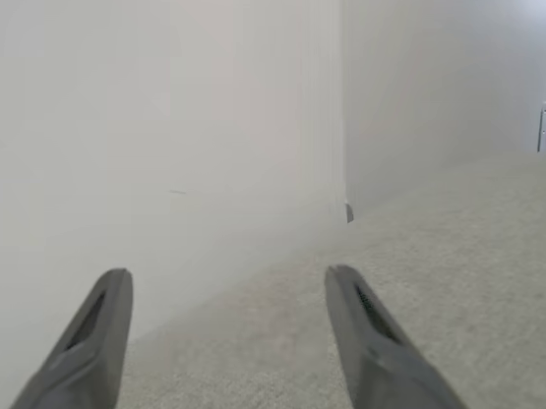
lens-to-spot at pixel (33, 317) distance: 13.1 inches
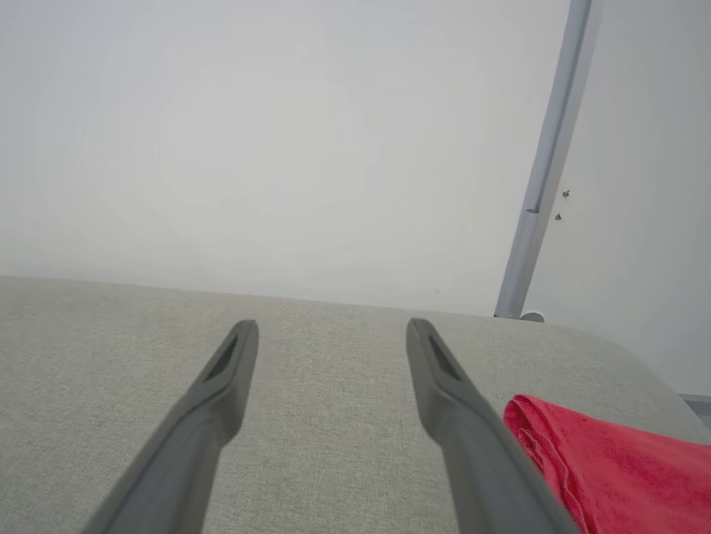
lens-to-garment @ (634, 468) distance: 9.0 inches
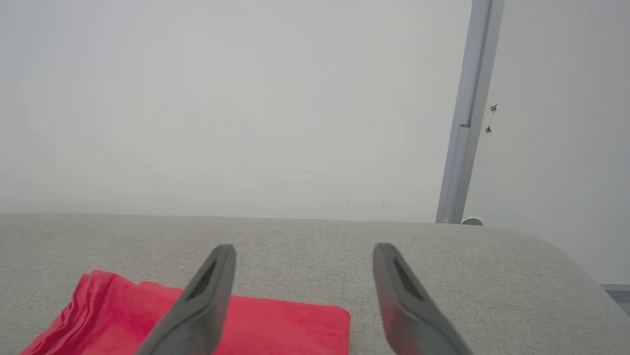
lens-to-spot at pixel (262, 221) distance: 19.0 inches
